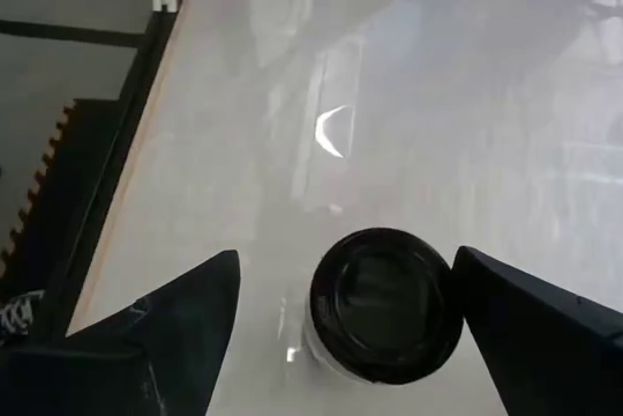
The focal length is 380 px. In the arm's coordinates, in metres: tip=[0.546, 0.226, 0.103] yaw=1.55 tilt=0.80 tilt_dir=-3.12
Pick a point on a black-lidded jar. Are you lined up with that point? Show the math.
Black-lidded jar: pixel (383, 306)
Spot straight below the gripper: (356, 279)
Error right in the image ≈ 0.008 m
Error up in the image ≈ -0.008 m
Image right, in the arm's axes = (cos(yaw), sin(yaw)) = (cos(1.55), sin(1.55)) = (0.021, 1.000)
Image up, in the arm's axes = (-sin(yaw), cos(yaw)) = (-1.000, 0.021)
Move = error right × image right + error up × image up = 0.008 × (0.021, 1.000) + (-0.008) × (-1.000, 0.021) = (0.008, 0.008) m
Goal = tip + move = (0.546, 0.226) + (0.008, 0.008) = (0.554, 0.234) m
Distance to move = √(0.008² + 0.008²) = 0.011 m
Lined up (within 0.02 m)? 0.011 < 0.02, so yes
